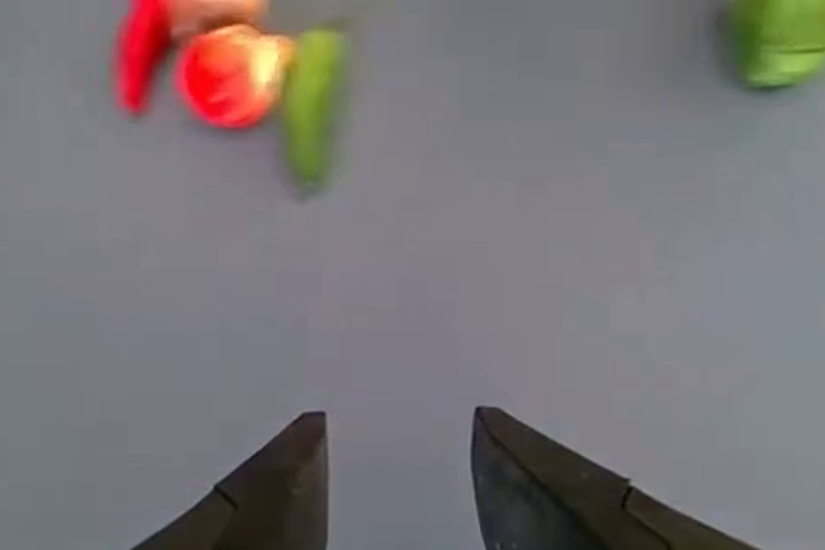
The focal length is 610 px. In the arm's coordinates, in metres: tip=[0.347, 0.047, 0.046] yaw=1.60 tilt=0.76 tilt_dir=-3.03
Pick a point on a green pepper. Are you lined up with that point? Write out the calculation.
Green pepper: at (323, 45)
Spot straight below the gripper: (394, 486)
Error right in the picture ~ -0.016 m
Error up in the picture ~ 0.128 m
Picture right, in the arm's axes = (cos(yaw), sin(yaw)) = (cos(1.60), sin(1.60)) = (-0.029, 1.000)
Picture up, in the arm's axes = (-sin(yaw), cos(yaw)) = (-1.000, -0.029)
Move = error right * picture right + error up * picture up = -0.016 * (-0.029, 1.000) + 0.128 * (-1.000, -0.029) = (-0.128, -0.020) m
Target = tip + move = (0.347, 0.047) + (-0.128, -0.020) = (0.219, 0.027) m
Distance to move = sqrt((-0.128)**2 + (-0.020)**2) = 0.130 m
Lined up (within 0.02 m)? 0.130 >= 0.02, so no
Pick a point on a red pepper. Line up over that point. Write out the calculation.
Red pepper: at (143, 44)
Spot straight below the gripper: (394, 486)
Error right in the picture ~ -0.073 m
Error up in the picture ~ 0.133 m
Picture right, in the arm's axes = (cos(yaw), sin(yaw)) = (cos(1.60), sin(1.60)) = (-0.029, 1.000)
Picture up, in the arm's axes = (-sin(yaw), cos(yaw)) = (-1.000, -0.029)
Move = error right * picture right + error up * picture up = -0.073 * (-0.029, 1.000) + 0.133 * (-1.000, -0.029) = (-0.131, -0.077) m
Target = tip + move = (0.347, 0.047) + (-0.131, -0.077) = (0.216, -0.030) m
Distance to move = sqrt((-0.131)**2 + (-0.077)**2) = 0.152 m
Already lined up (within 0.02 m)? 0.152 >= 0.02, so no
